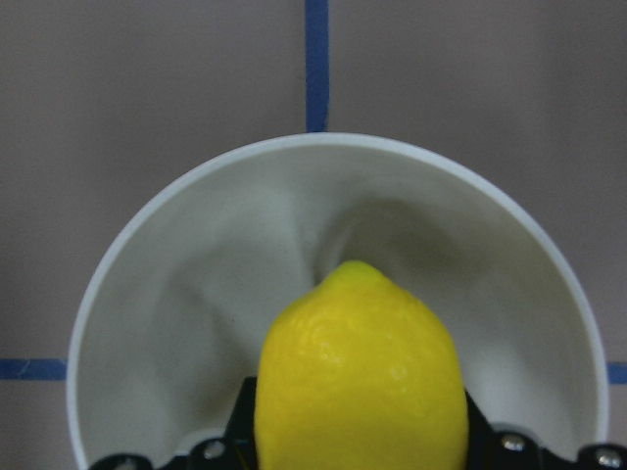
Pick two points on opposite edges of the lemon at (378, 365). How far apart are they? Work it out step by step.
Real span ≈ 5.6 cm
Edge pixels: (260, 365), (458, 365)
Span in pixels = 458 − 260 = 198 px
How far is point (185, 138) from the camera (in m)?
0.198
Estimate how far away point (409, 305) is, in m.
0.134
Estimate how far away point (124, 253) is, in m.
0.129
